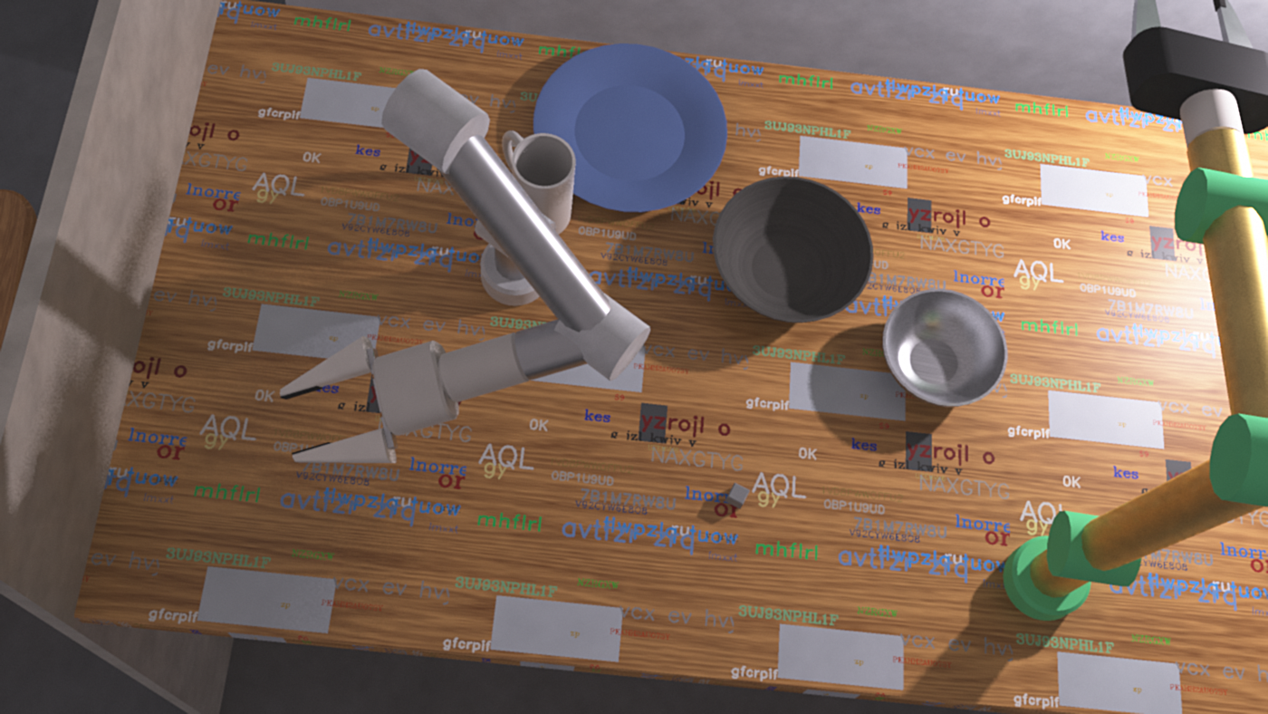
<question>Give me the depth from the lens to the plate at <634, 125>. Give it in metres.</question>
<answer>Roughly 1.58 metres.</answer>
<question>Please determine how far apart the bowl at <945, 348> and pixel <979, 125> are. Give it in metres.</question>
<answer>Around 0.30 metres, point to point.</answer>
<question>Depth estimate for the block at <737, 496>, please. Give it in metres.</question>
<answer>I'd say 1.41 metres.</answer>
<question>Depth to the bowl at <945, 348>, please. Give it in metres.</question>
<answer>I'd estimate 1.51 metres.</answer>
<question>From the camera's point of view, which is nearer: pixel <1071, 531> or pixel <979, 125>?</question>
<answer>Pixel <1071, 531> is closer.</answer>
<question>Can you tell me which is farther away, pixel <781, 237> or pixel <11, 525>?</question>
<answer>It's pixel <781, 237>.</answer>
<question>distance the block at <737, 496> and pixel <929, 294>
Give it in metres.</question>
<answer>It's about 0.31 metres.</answer>
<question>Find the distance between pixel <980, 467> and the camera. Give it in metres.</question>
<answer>It's about 1.47 metres away.</answer>
